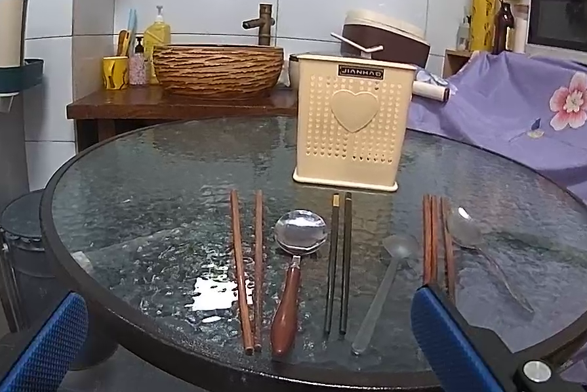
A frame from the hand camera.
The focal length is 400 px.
Could you tell me whether the cream utensil holder at (351, 102) would fit into a gap 0.07 meters wide?
[a] Yes
[b] No
[b]
How far is the brown chopstick at (235, 209) to the woven basket at (187, 69)?
[a] 0.207 meters
[b] 0.381 meters
[c] 1.292 meters
[d] 0.702 meters
[d]
How much distance separates the camera from the cream utensil holder at (351, 102)?
[a] 0.951 meters
[b] 0.460 meters
[b]
Estimate depth: the woven basket at (187, 69).
[a] 1.026 meters
[b] 0.641 meters
[a]
How much distance separates the camera from the brown chopstick at (235, 209)?
[a] 1.385 meters
[b] 2.533 meters
[c] 0.757 meters
[d] 0.414 meters
[d]
how long the woven basket at (187, 69) in real life
[a] 0.350 meters
[b] 0.680 meters
[a]
Does the woven basket at (187, 69) fit in 0.2 meters of space side to side?
[a] Yes
[b] No
[a]
